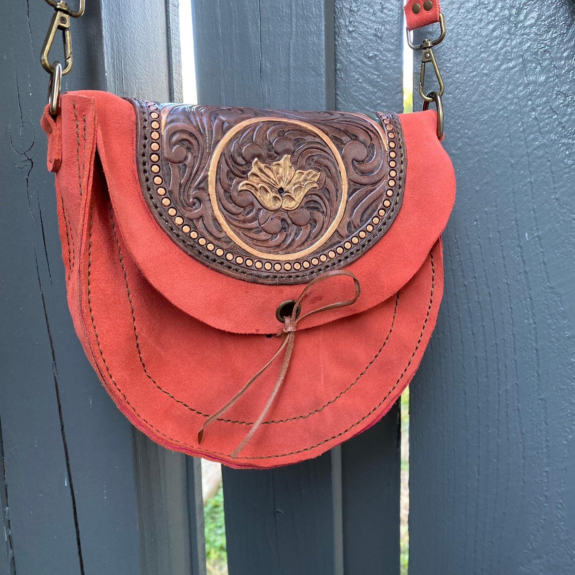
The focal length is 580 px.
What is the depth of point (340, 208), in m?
0.345
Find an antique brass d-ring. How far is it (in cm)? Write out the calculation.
Pixel: (54, 88)
Edges: (52, 117), (57, 61)
Size in pixels = √((57 - 52)² + (117 - 61)²) = 56 px
Actual size ≈ 2.9 cm
Distance from the camera = focal length · actual size / size in pixels = 580 · 2.9 / 56 = 30.0 cm
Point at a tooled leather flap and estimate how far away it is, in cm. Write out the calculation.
Pixel: (251, 295)
Edges: (116, 227), (438, 235)
Size in pixels = √((438 - 116)² + (235 - 227)²) = 322 px
Actual size ≈ 18.4 cm
Distance from the camera = focal length · actual size / size in pixels = 580 · 18.4 / 322 = 33.1 cm
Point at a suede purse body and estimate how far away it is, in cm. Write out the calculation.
Pixel: (249, 267)
Edges: (59, 203), (433, 327)
Size in pixels = √((433 - 59)² + (327 - 203)²) = 394 px
Actual size ≈ 22.6 cm
Distance from the camera = focal length · actual size / size in pixels = 580 · 22.6 / 394 = 33.3 cm
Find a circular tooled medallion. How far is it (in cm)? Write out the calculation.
Pixel: (277, 187)
Edges: (245, 121), (310, 252)
Size in pixels = √((310 - 245)² + (252 - 121)²) = 146 px
Actual size ≈ 8.5 cm
Distance from the camera = focal length · actual size / size in pixels = 580 · 8.5 / 146 = 33.8 cm
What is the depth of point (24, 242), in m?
0.405
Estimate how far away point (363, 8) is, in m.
0.417
